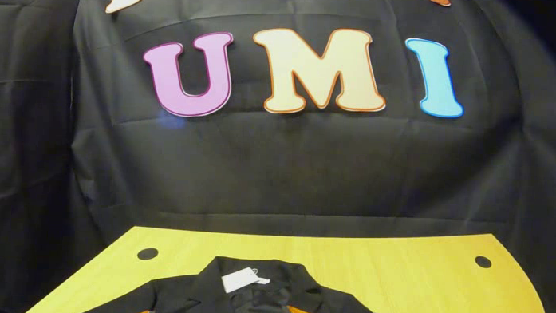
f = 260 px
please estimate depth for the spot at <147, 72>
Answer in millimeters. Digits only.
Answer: 763
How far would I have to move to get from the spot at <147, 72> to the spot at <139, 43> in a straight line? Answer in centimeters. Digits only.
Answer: 13.9
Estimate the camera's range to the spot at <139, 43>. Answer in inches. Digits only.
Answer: 29.4
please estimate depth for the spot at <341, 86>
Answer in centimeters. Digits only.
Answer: 74.2
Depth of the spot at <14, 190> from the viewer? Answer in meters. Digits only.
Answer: 0.482
